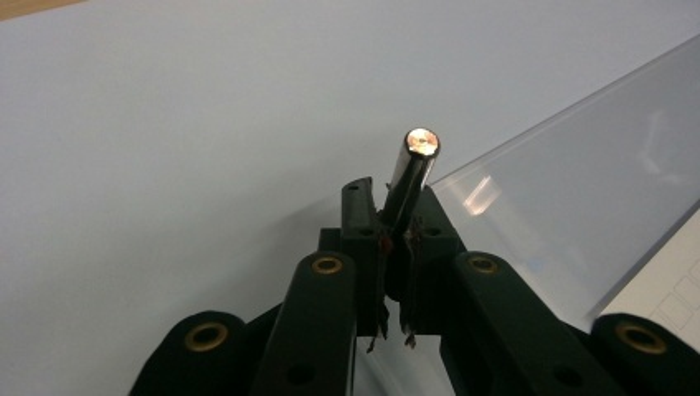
Which is the more distant of pixel column 286, row 43 and pixel column 331, row 223? Answer in a sentence.
I think pixel column 286, row 43.
Which is the more distant of pixel column 352, row 345 and pixel column 413, row 104? Answer in a sentence.
I think pixel column 413, row 104.
Which is the more distant of pixel column 175, row 322 and pixel column 459, row 332? Answer in a sentence.
I think pixel column 175, row 322.
Now find how far pixel column 352, row 345 is from pixel column 331, row 223. I need it in m. Roughly is fine. Tell me briefly.
Somewhere around 0.07 m.
